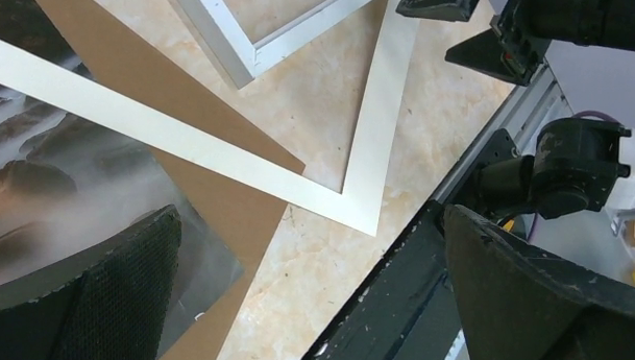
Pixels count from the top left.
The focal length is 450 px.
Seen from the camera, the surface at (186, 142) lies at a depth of 33.0 cm.
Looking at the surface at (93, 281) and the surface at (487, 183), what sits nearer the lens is the surface at (93, 281).
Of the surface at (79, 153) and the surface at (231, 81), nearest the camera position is the surface at (79, 153).
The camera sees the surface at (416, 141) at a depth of 49.2 cm.
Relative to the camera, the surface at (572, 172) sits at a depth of 41.8 cm.
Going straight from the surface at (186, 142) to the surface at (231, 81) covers 6.9 cm.
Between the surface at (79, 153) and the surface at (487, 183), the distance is 41.3 cm.
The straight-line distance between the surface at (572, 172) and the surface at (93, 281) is 43.4 cm.
